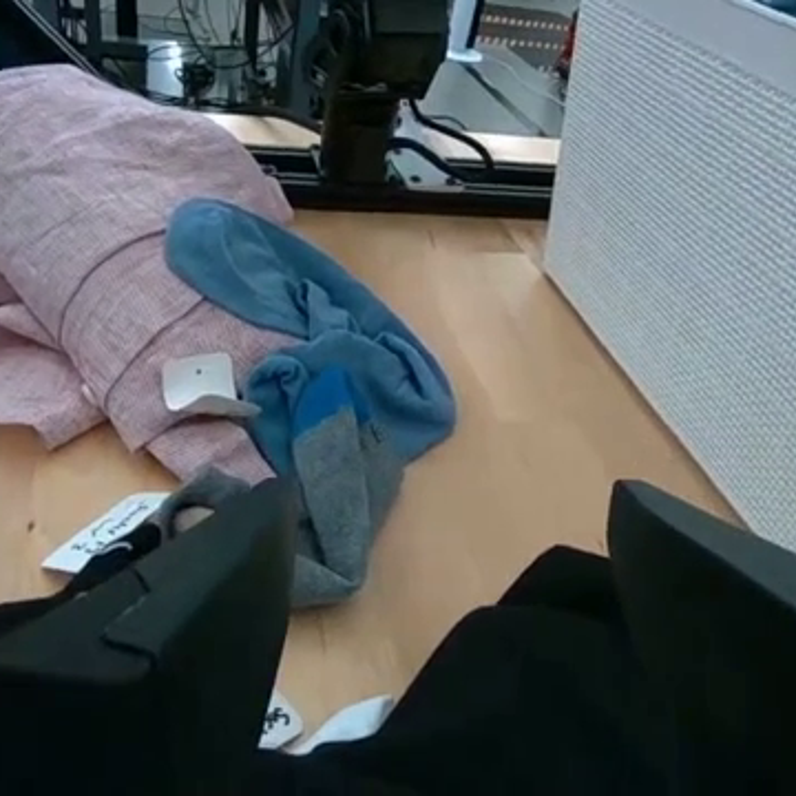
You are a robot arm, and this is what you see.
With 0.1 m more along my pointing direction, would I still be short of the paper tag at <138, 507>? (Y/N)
Y.
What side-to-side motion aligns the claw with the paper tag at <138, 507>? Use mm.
That's 122 mm to the left.
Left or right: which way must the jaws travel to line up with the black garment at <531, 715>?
The black garment at <531, 715>? right.
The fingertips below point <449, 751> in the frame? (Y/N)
N.
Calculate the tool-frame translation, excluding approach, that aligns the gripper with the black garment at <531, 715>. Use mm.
Move the gripper 32 mm to the right and 117 mm down.
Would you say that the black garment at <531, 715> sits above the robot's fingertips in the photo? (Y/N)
N.
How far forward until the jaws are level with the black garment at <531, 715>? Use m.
Still 0.080 m.
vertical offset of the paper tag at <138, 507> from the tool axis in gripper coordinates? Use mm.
In the gripper's own frame, the vertical correction needed to align with the paper tag at <138, 507> is 97 mm down.
